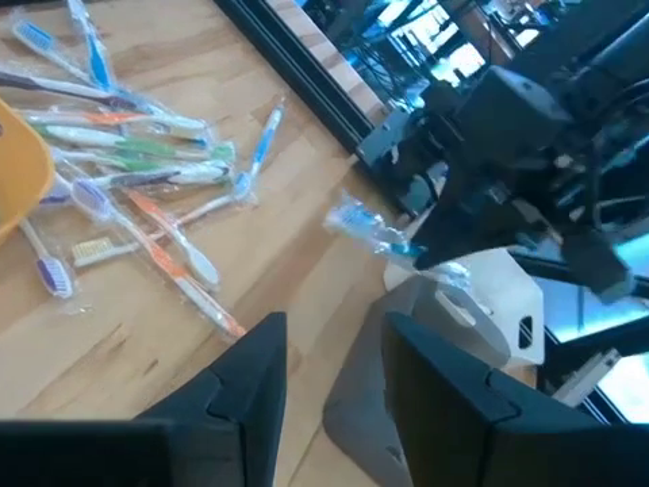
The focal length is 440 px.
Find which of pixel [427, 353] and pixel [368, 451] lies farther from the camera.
Comparing pixel [368, 451] and pixel [427, 353], the more distant object is pixel [368, 451].
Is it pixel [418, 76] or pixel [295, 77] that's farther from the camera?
Of pixel [418, 76] and pixel [295, 77], the camera is farther from pixel [418, 76].
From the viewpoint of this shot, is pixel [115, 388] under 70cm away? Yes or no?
yes
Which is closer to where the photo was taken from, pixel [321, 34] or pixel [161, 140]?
Out of pixel [321, 34] and pixel [161, 140], closest to the camera is pixel [161, 140].
